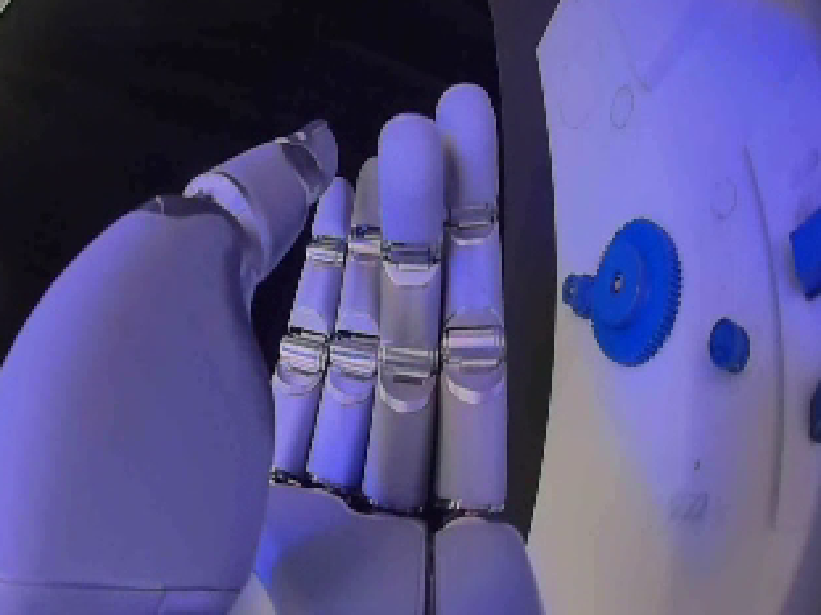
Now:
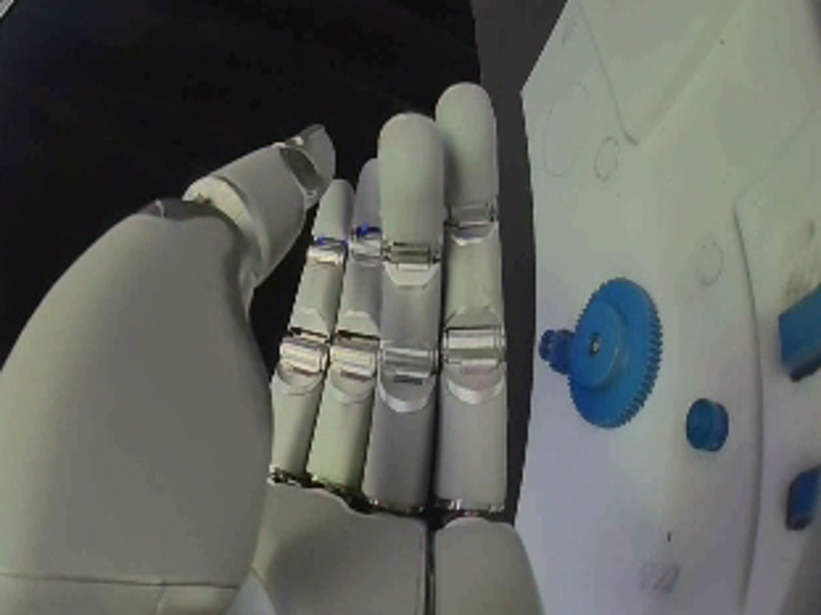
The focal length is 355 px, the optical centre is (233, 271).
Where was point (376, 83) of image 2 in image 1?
[388, 50]
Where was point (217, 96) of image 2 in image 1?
[229, 68]
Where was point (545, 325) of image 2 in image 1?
[566, 271]
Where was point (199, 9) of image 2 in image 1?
out of view
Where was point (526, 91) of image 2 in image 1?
[541, 48]
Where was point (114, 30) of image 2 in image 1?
[123, 8]
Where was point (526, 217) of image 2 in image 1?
[544, 171]
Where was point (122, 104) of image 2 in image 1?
[134, 80]
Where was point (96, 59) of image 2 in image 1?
[105, 38]
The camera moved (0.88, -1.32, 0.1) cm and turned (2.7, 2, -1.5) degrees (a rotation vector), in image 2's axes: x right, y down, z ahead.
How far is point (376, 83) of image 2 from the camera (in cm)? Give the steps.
Same point in image 1: (388, 50)
Lens distortion: too large to triangulate
Depth ~ 70.3 cm
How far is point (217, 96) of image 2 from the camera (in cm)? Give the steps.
Same point in image 1: (229, 68)
Lens distortion: too large to triangulate
Depth ~ 74.9 cm
